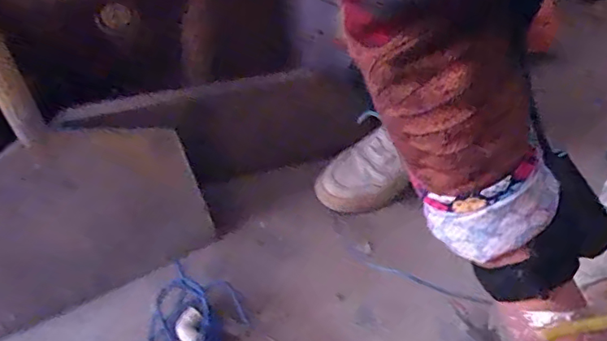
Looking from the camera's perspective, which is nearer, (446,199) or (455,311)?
(446,199)

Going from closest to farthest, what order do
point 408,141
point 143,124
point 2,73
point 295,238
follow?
point 408,141, point 2,73, point 143,124, point 295,238

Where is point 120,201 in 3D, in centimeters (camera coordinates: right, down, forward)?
(-19.3, 3.4, 55.7)

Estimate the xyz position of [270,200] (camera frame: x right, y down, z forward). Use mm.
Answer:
(-40, 36, 627)

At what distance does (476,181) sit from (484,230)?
3.0cm

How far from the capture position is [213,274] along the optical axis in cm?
58.5

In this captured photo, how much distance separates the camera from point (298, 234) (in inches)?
24.05

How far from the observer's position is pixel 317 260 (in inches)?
22.80

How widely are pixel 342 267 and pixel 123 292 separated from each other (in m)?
0.24

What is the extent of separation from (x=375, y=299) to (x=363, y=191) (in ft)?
0.43

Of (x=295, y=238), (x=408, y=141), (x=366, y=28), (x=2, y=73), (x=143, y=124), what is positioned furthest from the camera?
(x=295, y=238)

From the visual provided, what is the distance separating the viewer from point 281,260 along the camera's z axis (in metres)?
0.59

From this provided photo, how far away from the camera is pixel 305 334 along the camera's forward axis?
51.7 cm

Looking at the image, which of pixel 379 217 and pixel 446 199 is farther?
pixel 379 217

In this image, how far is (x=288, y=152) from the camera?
25.18 inches

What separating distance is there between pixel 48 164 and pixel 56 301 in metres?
0.14

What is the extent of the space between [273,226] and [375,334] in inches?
7.17

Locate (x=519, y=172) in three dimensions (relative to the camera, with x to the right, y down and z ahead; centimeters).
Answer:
(12.0, 0.1, 27.7)

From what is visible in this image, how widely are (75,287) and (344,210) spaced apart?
0.30 metres

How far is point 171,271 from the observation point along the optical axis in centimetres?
56.7

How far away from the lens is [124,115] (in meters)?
0.54

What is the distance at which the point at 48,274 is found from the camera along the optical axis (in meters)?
0.53

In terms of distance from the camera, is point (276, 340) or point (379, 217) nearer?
point (276, 340)
